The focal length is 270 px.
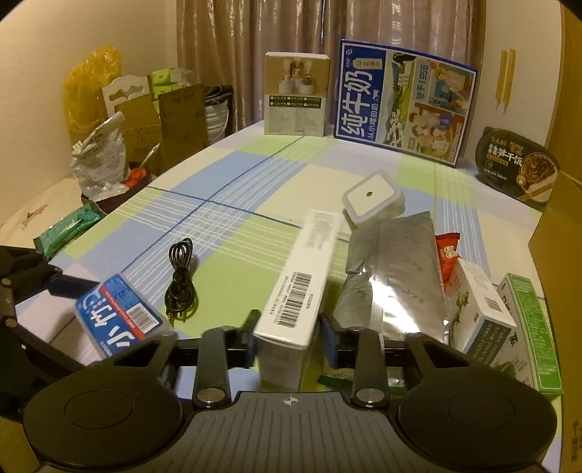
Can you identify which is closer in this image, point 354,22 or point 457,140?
point 457,140

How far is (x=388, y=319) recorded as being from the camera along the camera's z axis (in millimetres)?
161

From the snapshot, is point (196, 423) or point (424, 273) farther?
point (424, 273)

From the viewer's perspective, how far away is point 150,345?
0.255 feet

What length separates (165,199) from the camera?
349 millimetres

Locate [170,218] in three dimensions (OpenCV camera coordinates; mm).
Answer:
(-148, -40, 313)

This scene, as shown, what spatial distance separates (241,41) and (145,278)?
5.100ft

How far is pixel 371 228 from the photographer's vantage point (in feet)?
0.822

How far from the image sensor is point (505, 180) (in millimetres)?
406

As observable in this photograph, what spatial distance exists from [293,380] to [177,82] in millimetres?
1446

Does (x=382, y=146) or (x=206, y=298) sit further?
(x=382, y=146)

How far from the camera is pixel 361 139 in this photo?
53.5 cm

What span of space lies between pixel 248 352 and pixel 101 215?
68.1 cm

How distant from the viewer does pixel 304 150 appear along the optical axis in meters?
0.492

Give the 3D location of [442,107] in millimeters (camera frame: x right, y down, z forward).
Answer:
(300, -285, 421)

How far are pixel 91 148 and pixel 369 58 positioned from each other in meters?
0.981

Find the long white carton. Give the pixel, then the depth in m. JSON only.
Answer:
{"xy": [297, 287], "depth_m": 0.127}

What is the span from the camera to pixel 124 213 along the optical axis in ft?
1.054
